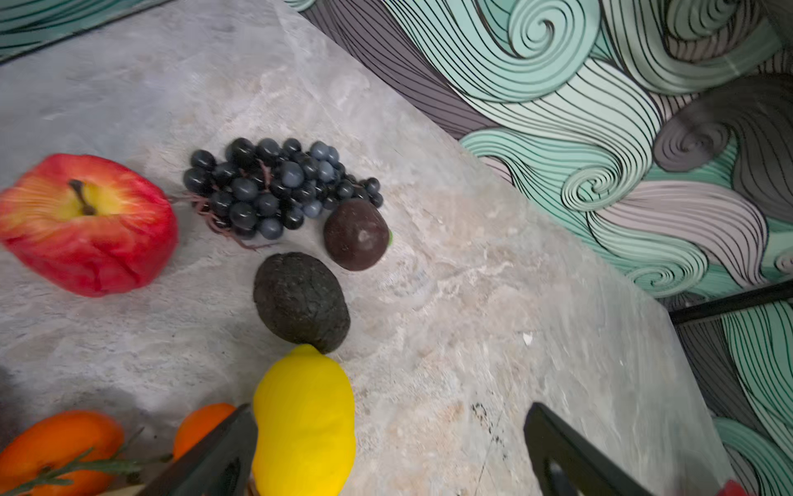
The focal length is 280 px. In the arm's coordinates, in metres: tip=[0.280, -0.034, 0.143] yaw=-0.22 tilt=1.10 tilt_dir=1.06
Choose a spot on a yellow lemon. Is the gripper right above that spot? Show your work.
Yellow lemon: pixel (304, 401)
Where the gripper would land: (314, 426)
Offset right in the picture: about -0.007 m
Offset up in the picture: about 0.012 m
Picture right, in the arm's axes = (cos(yaw), sin(yaw)) = (cos(-0.22), sin(-0.22)) = (0.976, -0.218)
Picture up, in the arm's axes = (-sin(yaw), cos(yaw)) = (0.218, 0.976)
Move = offset right * picture right + offset up * picture up = -0.007 * (0.976, -0.218) + 0.012 * (0.218, 0.976) = (-0.004, 0.013) m
New position = tip + move = (0.280, -0.034) + (-0.004, 0.013) = (0.276, -0.021) m
Length of the move = sqrt((-0.004)^2 + 0.013^2) = 0.014 m
Lined up (within 0.02 m)? 0.014 < 0.02, so yes
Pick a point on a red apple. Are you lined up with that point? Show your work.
Red apple: pixel (86, 219)
Where the gripper would land: (314, 426)
Offset right in the picture: about -0.128 m
Offset up in the picture: about 0.082 m
Picture right, in the arm's axes = (cos(yaw), sin(yaw)) = (cos(-0.22), sin(-0.22)) = (0.976, -0.218)
Picture up, in the arm's axes = (-sin(yaw), cos(yaw)) = (0.218, 0.976)
Move = offset right * picture right + offset up * picture up = -0.128 * (0.976, -0.218) + 0.082 * (0.218, 0.976) = (-0.107, 0.108) m
New position = tip + move = (0.280, -0.034) + (-0.107, 0.108) = (0.173, 0.074) m
Length of the move = sqrt((-0.107)^2 + 0.108^2) = 0.152 m
Lined up (within 0.02 m)? 0.152 >= 0.02, so no
